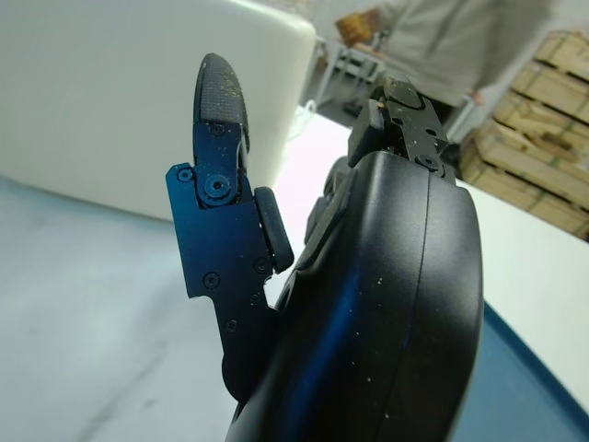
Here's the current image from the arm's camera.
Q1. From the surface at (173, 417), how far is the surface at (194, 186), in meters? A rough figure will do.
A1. Best guess: 0.13 meters.

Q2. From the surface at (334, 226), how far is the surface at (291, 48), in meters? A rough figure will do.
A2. Best guess: 0.13 meters.

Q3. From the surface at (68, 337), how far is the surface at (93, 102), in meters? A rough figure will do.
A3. Best guess: 0.14 meters.

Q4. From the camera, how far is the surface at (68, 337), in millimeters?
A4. Estimated at 147 millimeters.

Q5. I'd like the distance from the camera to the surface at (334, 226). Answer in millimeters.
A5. About 68 millimeters.

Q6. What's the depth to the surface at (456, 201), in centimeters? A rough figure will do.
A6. Maybe 7 centimeters.

